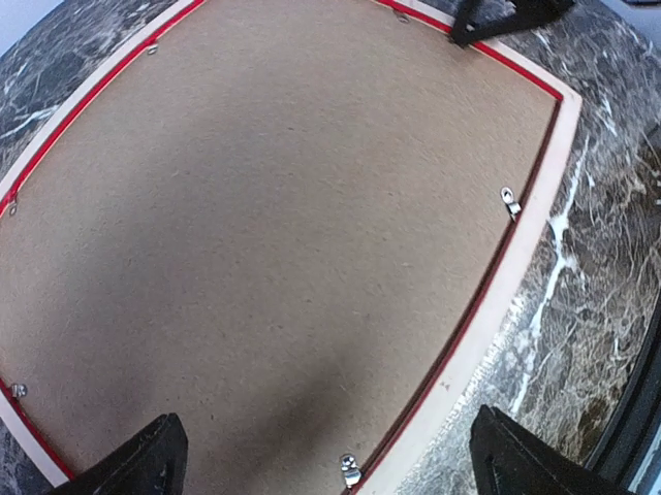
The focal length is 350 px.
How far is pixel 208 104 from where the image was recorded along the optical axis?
228 mm

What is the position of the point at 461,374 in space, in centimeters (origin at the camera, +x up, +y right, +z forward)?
(-6.8, 7.6, 17.4)

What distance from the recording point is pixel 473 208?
0.203 metres

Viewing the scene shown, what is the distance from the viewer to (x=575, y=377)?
17.0 cm

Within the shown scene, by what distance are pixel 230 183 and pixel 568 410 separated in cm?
25.3

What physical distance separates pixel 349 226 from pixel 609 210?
201mm

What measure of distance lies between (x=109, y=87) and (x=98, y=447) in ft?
0.885

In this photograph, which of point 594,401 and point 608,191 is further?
point 608,191

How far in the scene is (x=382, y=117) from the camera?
223 millimetres

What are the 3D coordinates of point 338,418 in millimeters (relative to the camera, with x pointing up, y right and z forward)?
(-88, 9, 170)

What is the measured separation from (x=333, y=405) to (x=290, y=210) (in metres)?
0.111

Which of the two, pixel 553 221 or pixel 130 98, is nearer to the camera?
pixel 553 221

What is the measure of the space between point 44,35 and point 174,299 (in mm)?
380

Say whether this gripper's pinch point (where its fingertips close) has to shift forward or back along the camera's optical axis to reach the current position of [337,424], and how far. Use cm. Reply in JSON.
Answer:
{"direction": "forward", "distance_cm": 7.6}

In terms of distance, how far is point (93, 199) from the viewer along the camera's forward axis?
0.681ft

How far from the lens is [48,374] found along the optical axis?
0.567ft

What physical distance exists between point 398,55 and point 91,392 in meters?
0.317

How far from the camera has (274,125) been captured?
0.724 feet

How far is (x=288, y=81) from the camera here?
0.232 m

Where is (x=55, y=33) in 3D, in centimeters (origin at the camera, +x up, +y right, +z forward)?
(24.8, -30.6, 27.3)

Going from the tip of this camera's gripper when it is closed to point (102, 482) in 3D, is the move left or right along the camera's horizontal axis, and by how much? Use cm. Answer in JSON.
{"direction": "left", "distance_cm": 4.9}

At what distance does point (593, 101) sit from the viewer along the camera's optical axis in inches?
9.28

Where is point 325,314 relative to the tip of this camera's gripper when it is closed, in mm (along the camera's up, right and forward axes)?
(19, 0, 94)

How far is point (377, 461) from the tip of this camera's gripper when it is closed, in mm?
94

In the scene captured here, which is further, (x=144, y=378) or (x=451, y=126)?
(x=451, y=126)
